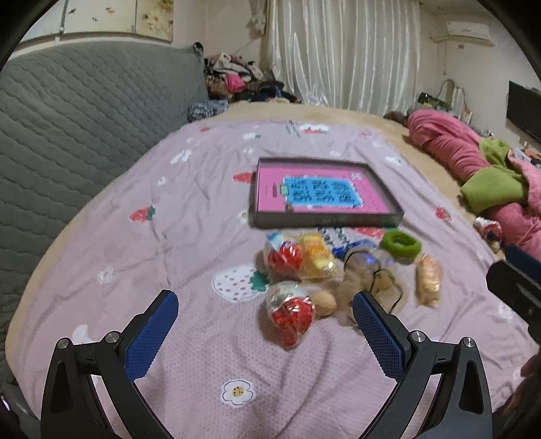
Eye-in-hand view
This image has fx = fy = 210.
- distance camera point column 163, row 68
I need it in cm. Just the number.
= 76.8
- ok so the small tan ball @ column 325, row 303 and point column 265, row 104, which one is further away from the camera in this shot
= point column 265, row 104
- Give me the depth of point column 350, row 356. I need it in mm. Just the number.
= 191
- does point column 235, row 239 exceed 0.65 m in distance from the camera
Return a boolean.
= False
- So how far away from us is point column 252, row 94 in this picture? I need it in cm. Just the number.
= 160.0
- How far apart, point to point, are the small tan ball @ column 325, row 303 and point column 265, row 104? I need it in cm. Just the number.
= 159.0
